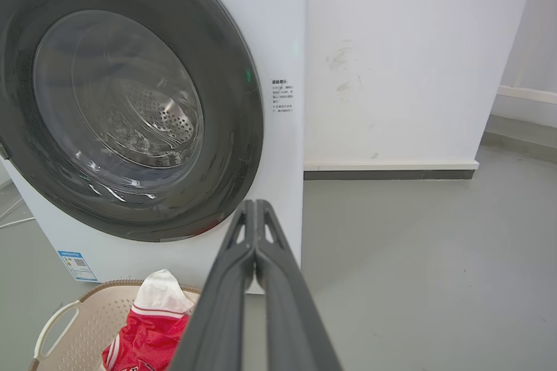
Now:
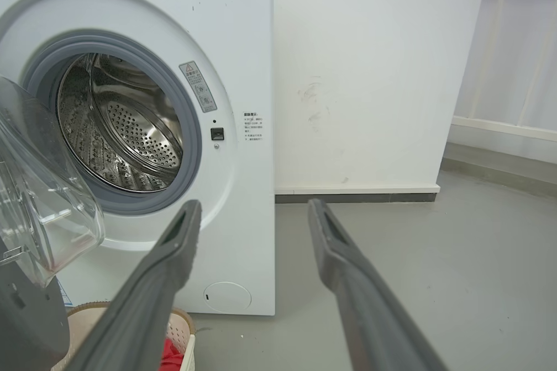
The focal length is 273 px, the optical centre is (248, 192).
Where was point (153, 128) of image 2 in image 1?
[171, 102]
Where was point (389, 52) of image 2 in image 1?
[430, 11]
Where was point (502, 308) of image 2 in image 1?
[545, 296]
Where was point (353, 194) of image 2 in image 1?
[382, 171]
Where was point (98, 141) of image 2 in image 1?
[117, 116]
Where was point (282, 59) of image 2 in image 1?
[308, 22]
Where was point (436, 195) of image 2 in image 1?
[473, 172]
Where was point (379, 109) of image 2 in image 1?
[416, 76]
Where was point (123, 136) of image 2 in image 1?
[141, 111]
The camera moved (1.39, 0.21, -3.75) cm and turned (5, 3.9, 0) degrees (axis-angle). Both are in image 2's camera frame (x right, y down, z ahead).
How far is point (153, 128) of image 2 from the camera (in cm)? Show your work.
In image 1: (171, 102)
Lens distortion: small
Without the rotation = (171, 102) rotated by (-5, -3.9, 0) degrees = (153, 126)
Disparity in y = 126 - 128 = -2 px, too small to triangulate
Depth by eye: about 86.9 cm
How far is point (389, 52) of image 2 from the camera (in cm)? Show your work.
In image 1: (430, 11)
Lens distortion: too large to triangulate
Depth by eye: about 90.9 cm
